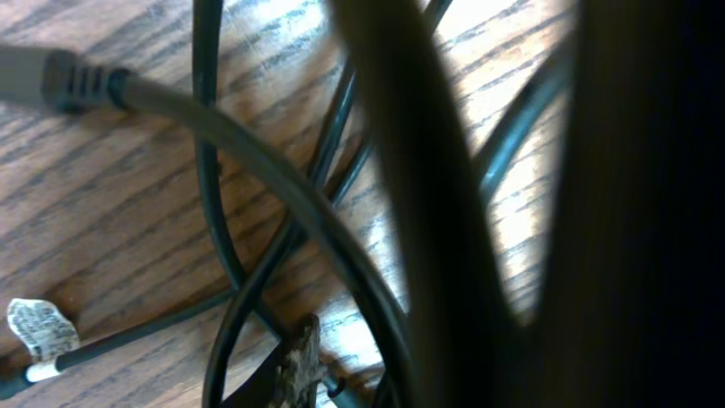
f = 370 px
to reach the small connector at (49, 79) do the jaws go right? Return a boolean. false
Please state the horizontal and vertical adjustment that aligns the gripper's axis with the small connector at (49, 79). left by 63 mm; up by 62 mm
